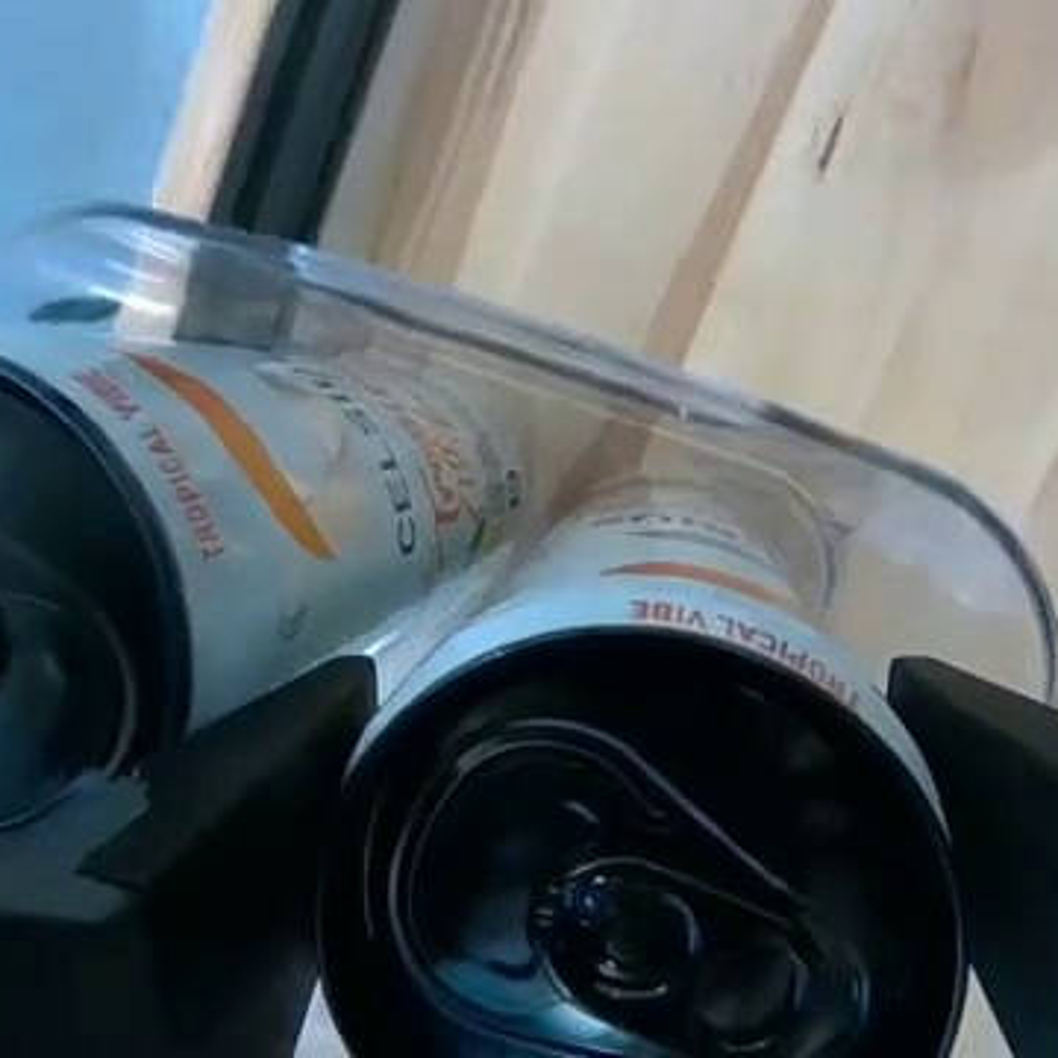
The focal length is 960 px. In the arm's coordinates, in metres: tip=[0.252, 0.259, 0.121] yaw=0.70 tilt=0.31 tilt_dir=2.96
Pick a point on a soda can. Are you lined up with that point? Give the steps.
Soda can: pixel (624, 809)
Going straight down, the gripper lands at: (647, 703)
Offset right in the picture ≈ 0.002 m
Offset up in the picture ≈ 0.001 m
Picture right, in the arm's axes = (cos(yaw), sin(yaw)) = (cos(0.70), sin(0.70)) = (0.765, 0.644)
Picture up, in the arm's axes = (-sin(yaw), cos(yaw)) = (-0.644, 0.765)
Move = offset right · picture right + offset up · picture up = 0.002 · (0.765, 0.644) + 0.001 · (-0.644, 0.765) = (0.001, 0.002) m
New position = tip + move = (0.252, 0.259) + (0.001, 0.002) = (0.253, 0.261) m
Distance to move = √(0.001² + 0.002²) = 0.002 m
Lined up (within 0.02 m)? 0.002 < 0.02, so yes
